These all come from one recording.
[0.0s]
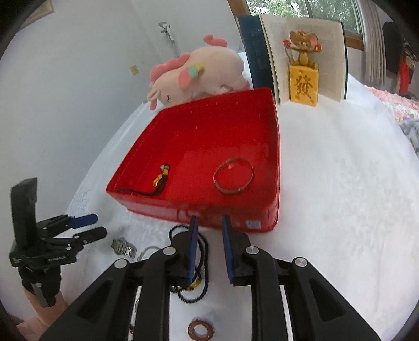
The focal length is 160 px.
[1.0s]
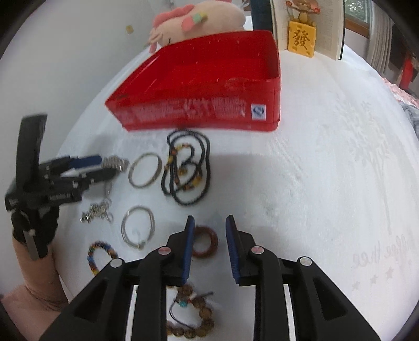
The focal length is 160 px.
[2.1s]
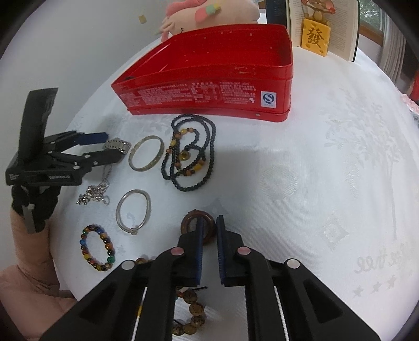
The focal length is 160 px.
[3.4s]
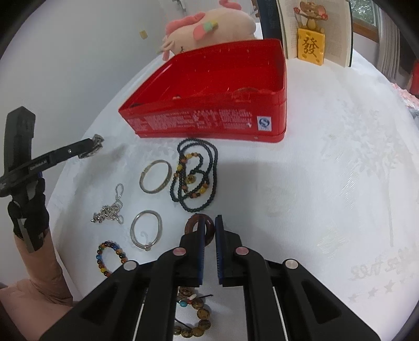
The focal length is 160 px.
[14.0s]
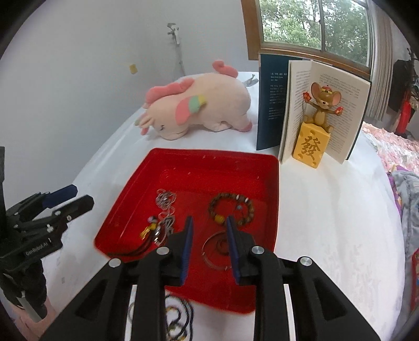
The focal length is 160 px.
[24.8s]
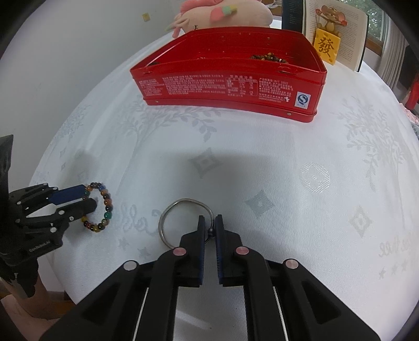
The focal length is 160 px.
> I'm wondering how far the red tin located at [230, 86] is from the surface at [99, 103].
33.5 centimetres
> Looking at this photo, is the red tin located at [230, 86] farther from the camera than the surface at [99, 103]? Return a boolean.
False
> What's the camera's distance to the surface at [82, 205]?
13.2 centimetres
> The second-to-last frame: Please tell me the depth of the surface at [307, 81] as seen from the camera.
21.9 centimetres
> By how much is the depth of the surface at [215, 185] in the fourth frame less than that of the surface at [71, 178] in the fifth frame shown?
67.0 centimetres
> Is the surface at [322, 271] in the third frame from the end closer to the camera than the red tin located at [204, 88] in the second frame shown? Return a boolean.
True
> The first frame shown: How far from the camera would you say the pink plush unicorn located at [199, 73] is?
35.3 centimetres
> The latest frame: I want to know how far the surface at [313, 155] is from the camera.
13.4 centimetres
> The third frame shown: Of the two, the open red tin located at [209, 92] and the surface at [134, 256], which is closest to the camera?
The surface at [134, 256]
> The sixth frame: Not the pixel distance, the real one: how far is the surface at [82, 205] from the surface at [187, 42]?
36.3 centimetres
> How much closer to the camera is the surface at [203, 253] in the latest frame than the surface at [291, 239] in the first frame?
7.1 centimetres
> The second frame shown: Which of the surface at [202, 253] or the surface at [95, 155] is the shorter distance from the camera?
The surface at [202, 253]
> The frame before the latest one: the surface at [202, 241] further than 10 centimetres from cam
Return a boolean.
True
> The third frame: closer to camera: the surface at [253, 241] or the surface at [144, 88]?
The surface at [253, 241]
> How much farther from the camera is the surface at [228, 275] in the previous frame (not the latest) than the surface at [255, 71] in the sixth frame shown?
7.2 centimetres
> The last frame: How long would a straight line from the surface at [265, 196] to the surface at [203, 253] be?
7.2 centimetres
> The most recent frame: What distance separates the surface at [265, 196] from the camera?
12.6 centimetres
